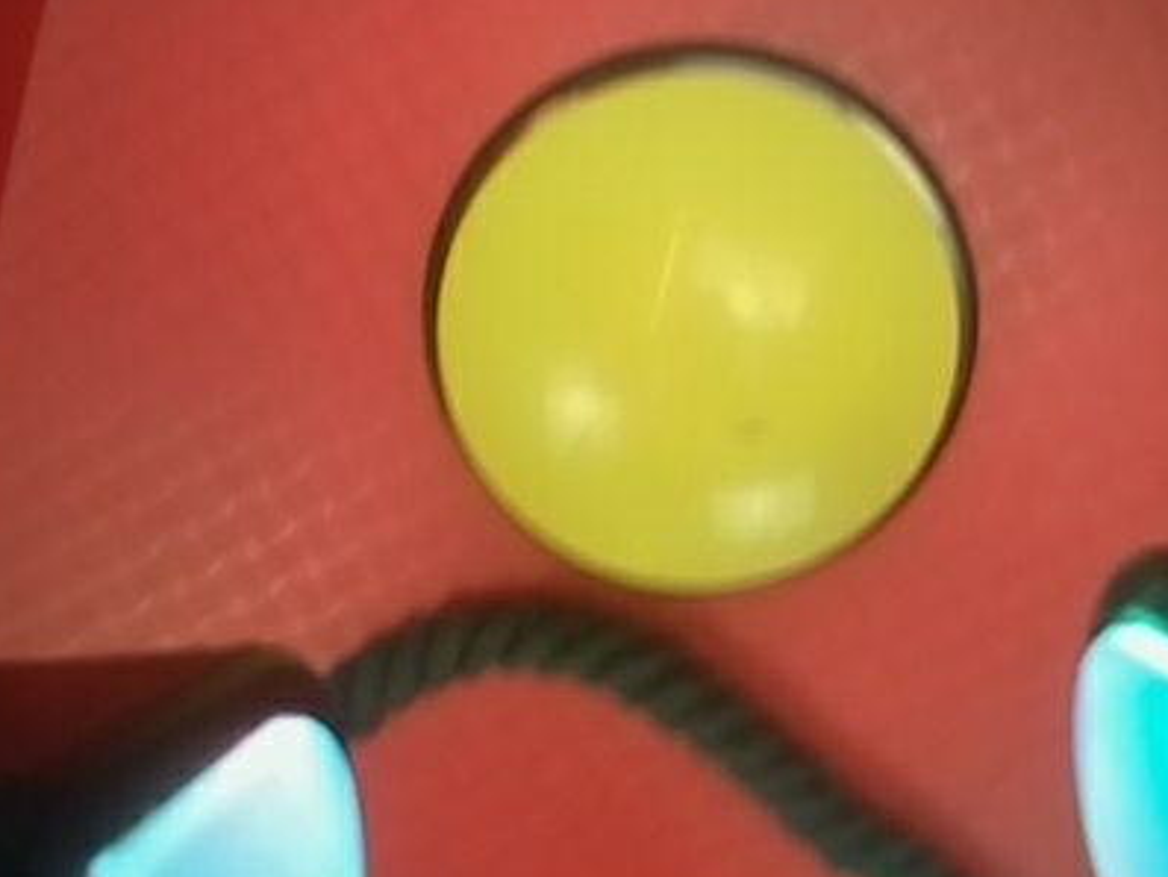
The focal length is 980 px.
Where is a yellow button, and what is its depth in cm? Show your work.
Position in the image: (698, 319)
Edge pixels: (431, 320), (972, 320)
Size in pixels = 972 − 431 = 541 px
True size ≈ 7.2 cm
Depth = focal length × true size / size in pixels = 980 × 7.2 / 541 = 13.0 cm
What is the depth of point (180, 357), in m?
0.160
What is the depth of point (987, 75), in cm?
15.5
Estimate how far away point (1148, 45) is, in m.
0.155
